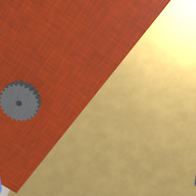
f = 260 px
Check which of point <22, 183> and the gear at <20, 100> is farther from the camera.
point <22, 183>
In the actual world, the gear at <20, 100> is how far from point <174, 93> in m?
roughly 0.929 m
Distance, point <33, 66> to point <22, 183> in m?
roughly 0.177 m
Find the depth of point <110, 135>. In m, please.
roughly 1.226 m
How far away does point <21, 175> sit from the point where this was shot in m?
roughly 0.364 m
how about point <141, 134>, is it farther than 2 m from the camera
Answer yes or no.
no
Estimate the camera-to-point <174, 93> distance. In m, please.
roughly 1.137 m
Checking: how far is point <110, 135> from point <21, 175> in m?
roughly 0.880 m
